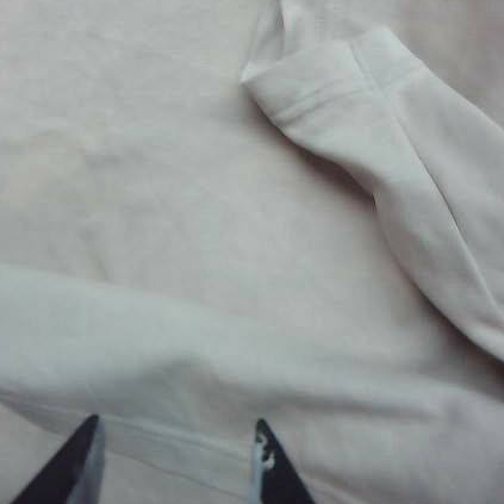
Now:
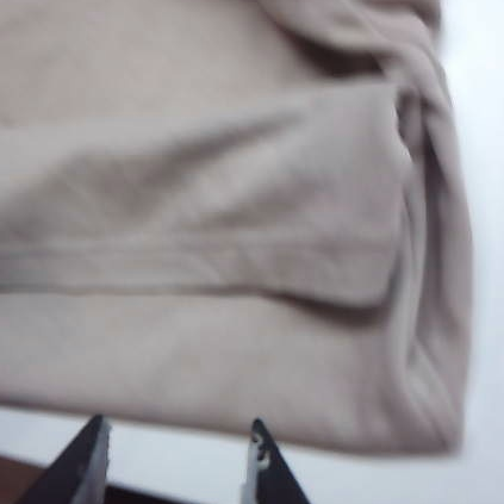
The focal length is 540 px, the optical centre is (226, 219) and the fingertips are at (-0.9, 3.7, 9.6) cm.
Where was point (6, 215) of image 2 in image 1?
[100, 391]
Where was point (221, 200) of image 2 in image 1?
[327, 457]
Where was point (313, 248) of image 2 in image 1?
out of view
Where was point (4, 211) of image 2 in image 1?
[98, 387]
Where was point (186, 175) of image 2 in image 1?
[292, 413]
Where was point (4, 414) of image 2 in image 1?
out of view
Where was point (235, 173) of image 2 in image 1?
[347, 439]
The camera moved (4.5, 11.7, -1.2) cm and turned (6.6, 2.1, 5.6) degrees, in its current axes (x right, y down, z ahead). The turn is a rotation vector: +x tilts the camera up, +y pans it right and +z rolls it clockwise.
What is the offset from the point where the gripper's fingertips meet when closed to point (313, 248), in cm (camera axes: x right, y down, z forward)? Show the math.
Same point in image 1: out of view, so can't triangulate
Depth by eye ≈ 20.1 cm
Right of the camera = (x − centre x) × depth ÷ focal length = (313 − 226) × 20.1 ÷ 540 = 3.2 cm
Down from the camera = (y − centre y) × depth ÷ focal length = (248 − 219) × 20.1 ÷ 540 = 1.1 cm
From the fingertips = (right, down, depth) − fingertips = (3.2, 1.1, 20.1) − (-0.9, 3.7, 9.6) = (4.1, -2.6, 10.5) cm
If I closed now, would that point be between the fingertips? no
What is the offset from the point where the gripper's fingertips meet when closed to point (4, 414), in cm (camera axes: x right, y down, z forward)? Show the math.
Same point in image 1: out of view, so can't triangulate
Depth by eye ≈ 27.8 cm
Right of the camera ≈ -11.3 cm
Down from the camera ≈ 9.9 cm
From the fingertips = (right, down, depth) − fingertips = (-11.3, 9.9, 27.8) − (-0.9, 3.7, 9.6) = (-10.4, 6.2, 18.2) cm
If I closed now, would that point be between the fingertips? no
